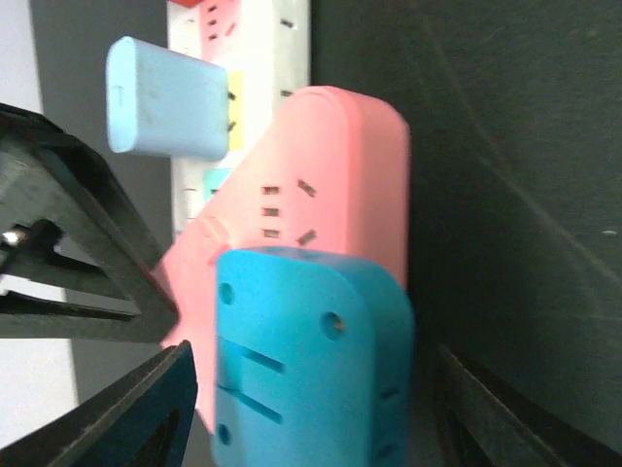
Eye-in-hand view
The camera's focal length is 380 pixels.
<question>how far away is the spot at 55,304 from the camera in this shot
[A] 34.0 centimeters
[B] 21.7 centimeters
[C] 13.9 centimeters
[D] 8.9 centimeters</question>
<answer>C</answer>
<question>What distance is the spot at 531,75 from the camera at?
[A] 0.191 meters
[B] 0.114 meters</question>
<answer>B</answer>
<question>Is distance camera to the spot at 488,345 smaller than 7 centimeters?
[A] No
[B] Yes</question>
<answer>A</answer>
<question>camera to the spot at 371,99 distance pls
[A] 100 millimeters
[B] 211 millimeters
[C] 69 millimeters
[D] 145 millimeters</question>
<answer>A</answer>
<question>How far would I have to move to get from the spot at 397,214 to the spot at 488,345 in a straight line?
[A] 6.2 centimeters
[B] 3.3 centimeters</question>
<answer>A</answer>
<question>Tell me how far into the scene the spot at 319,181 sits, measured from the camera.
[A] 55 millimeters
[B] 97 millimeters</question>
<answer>B</answer>
